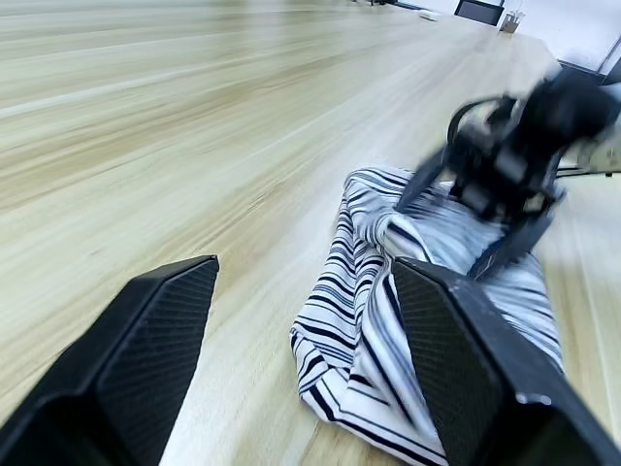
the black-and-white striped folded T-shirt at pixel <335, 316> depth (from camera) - 17.5cm
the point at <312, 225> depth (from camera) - 23.6cm
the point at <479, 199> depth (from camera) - 23.5cm
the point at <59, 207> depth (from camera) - 20.0cm
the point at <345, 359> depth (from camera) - 15.7cm
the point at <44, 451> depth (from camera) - 4.3cm
